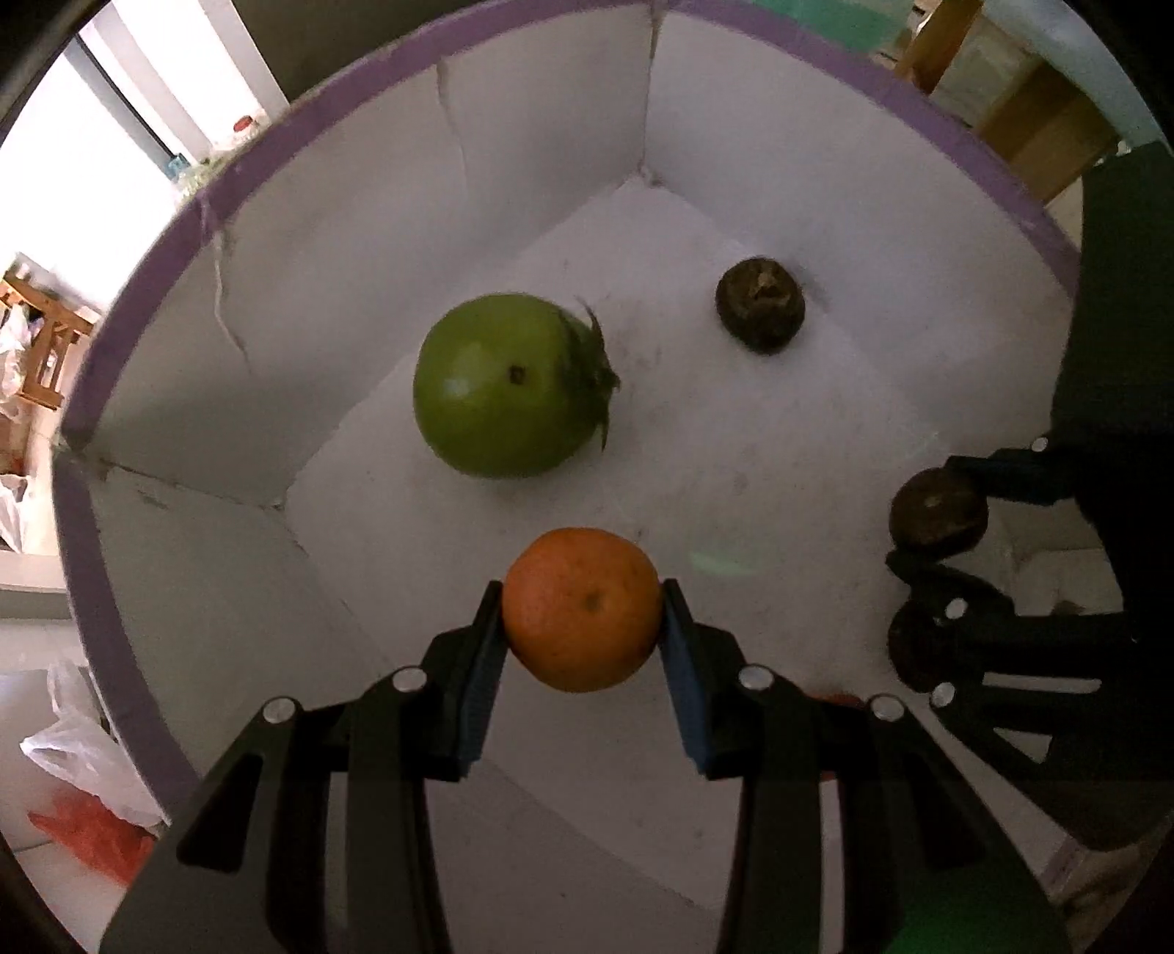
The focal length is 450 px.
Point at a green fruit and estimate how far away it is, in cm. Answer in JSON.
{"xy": [508, 385], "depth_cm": 11.4}
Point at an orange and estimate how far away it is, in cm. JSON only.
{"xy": [587, 605], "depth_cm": 9.9}
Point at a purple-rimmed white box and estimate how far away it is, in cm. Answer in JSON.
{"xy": [771, 146], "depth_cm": 12.8}
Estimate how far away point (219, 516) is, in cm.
12.3
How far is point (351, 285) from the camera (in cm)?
13.1
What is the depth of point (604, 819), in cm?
14.5
